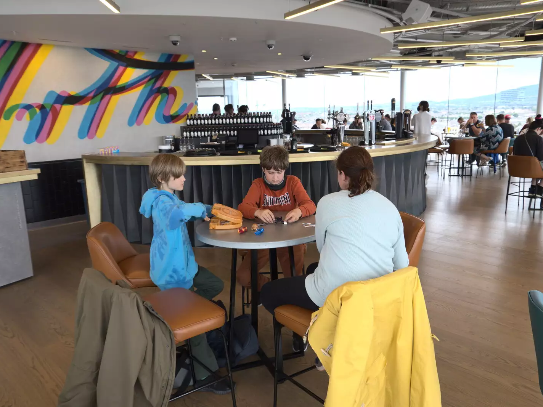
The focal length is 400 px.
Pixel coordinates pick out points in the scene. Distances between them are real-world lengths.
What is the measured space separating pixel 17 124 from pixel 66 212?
5.00 ft

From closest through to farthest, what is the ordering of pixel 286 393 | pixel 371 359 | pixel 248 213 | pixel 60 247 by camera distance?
pixel 371 359 → pixel 286 393 → pixel 248 213 → pixel 60 247

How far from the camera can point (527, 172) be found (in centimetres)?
600

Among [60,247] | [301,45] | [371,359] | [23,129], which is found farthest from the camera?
[301,45]

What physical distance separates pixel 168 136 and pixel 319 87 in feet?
39.2

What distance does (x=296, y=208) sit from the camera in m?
2.71

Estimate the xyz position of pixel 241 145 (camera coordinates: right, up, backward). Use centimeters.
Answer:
(-41, 80, -554)

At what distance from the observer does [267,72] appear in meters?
14.5

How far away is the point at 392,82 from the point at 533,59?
201 inches

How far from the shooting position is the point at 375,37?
7.58 meters

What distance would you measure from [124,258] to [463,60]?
37.6ft

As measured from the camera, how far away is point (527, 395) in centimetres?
221

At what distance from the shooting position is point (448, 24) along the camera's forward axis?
7.02 m

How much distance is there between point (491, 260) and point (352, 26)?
14.7 ft

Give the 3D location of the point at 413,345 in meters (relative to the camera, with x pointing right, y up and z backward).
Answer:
(0.59, -0.59, -1.66)

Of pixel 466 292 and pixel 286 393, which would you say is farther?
pixel 466 292

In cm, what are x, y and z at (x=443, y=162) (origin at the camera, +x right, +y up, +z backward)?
(532, 127, -1236)

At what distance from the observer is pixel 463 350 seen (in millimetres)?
2641

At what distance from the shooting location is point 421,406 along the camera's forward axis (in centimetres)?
165

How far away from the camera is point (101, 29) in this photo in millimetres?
5776

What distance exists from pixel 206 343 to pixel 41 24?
5.07 meters

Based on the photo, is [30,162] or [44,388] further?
[30,162]

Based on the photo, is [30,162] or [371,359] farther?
[30,162]
